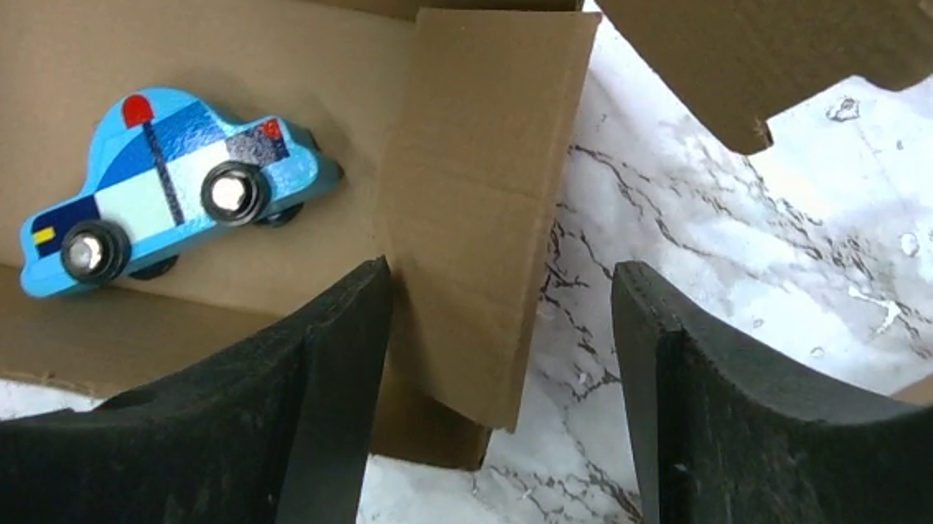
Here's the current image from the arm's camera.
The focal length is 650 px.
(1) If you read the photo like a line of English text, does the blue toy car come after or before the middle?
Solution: Before
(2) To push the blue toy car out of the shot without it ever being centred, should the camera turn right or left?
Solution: Right
